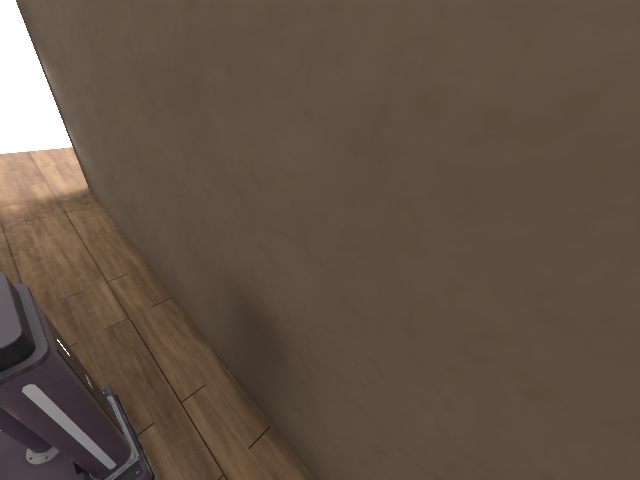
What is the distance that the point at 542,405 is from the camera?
14.18 inches

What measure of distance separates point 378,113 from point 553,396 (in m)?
0.445

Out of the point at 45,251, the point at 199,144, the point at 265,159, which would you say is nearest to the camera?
the point at 265,159

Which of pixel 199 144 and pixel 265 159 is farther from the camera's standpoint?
pixel 199 144

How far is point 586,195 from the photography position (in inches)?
10.19

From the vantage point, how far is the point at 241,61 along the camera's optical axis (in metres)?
0.517

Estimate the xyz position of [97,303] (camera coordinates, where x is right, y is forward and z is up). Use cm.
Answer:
(-134.4, 159.2, -38.4)

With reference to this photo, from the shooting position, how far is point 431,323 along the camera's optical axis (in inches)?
17.12

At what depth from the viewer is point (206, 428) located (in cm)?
119.3

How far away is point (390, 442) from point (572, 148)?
697mm

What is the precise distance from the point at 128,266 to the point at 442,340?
2.104m

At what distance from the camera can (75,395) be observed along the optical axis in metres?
0.606

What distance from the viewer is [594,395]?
0.315 metres

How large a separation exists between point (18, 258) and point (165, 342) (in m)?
1.263

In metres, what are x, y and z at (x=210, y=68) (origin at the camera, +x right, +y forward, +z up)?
(-0.246, 0.591, 0.385)

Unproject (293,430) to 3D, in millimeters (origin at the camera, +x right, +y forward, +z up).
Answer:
(-108, 1072, -775)

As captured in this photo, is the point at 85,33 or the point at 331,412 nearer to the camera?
the point at 331,412

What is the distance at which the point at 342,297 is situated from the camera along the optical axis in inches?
22.24

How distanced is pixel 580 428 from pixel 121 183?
2.030 m

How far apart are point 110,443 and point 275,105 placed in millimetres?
1035

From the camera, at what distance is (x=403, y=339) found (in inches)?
19.26

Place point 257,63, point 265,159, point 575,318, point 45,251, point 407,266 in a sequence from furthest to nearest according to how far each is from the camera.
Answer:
point 45,251, point 265,159, point 257,63, point 407,266, point 575,318

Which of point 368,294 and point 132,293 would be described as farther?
point 132,293
